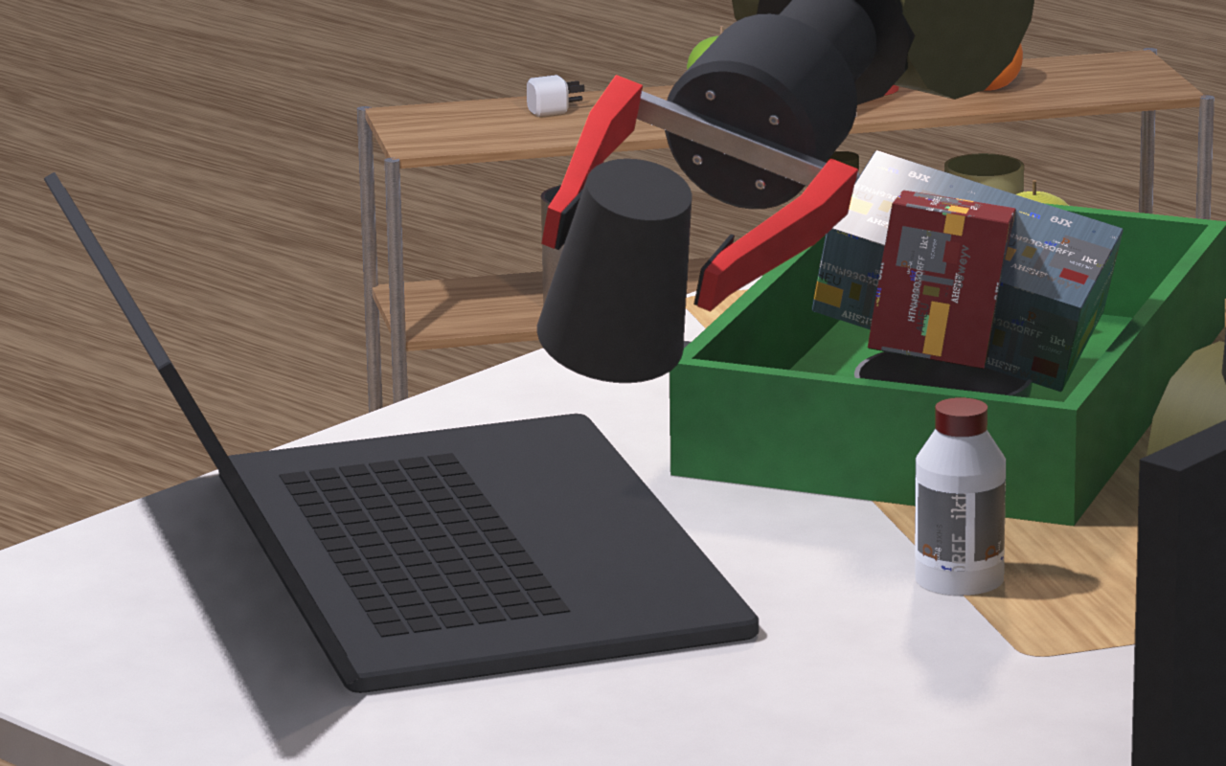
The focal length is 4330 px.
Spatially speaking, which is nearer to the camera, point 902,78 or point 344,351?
point 902,78

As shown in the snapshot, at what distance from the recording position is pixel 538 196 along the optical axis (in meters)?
6.28

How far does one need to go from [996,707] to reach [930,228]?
39.9 centimetres

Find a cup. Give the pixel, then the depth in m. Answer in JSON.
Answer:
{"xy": [622, 276], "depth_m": 1.969}

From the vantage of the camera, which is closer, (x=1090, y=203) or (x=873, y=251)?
(x=873, y=251)

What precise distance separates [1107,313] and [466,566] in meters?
0.62

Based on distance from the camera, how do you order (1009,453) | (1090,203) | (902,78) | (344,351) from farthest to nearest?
(1090,203) → (344,351) → (1009,453) → (902,78)

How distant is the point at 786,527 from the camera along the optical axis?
103.02 inches

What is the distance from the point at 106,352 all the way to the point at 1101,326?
2.93 m

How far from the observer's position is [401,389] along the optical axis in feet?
12.24

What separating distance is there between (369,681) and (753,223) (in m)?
3.79

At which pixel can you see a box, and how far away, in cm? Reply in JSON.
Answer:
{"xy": [941, 278], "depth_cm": 266.1}

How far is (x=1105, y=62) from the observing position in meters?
3.91

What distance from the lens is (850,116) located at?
2122 millimetres

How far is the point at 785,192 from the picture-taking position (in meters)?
2.10

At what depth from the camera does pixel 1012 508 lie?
8.595 feet

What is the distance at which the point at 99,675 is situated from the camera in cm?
242.7

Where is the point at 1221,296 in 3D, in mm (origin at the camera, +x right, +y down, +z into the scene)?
(411, -59, 2921)

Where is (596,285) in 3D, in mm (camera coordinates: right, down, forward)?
(-8, -44, 1975)
